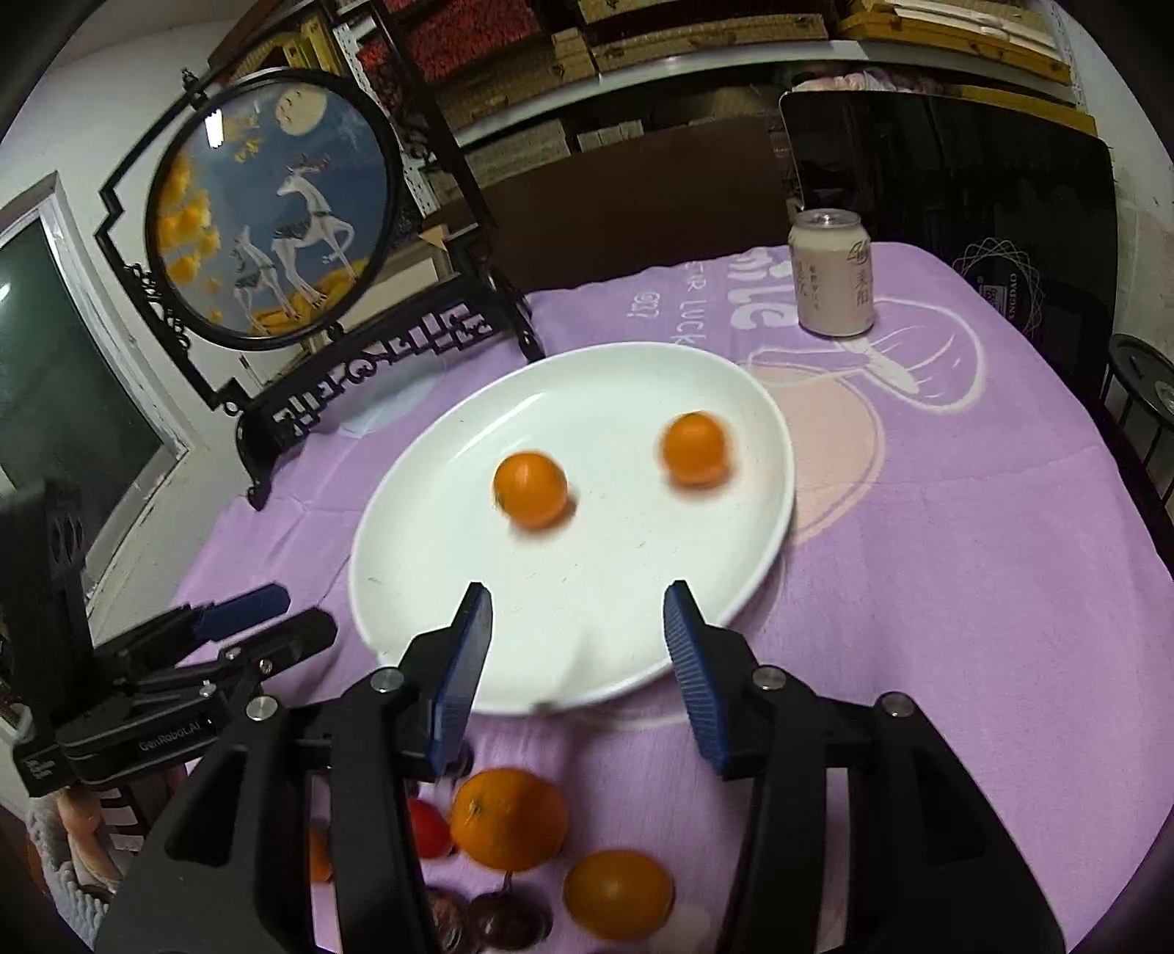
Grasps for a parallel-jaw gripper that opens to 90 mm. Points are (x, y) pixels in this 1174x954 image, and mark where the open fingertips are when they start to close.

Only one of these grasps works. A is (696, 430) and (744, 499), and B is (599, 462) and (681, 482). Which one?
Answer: A

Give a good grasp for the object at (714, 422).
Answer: [[655, 460], [748, 477]]

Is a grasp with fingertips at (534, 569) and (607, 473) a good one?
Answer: No

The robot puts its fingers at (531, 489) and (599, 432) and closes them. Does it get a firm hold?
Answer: No

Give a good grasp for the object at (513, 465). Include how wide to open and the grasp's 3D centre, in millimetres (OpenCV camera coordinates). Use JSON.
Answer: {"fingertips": [[502, 537], [575, 472]], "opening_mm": 56, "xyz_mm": [-24, 14, 252]}

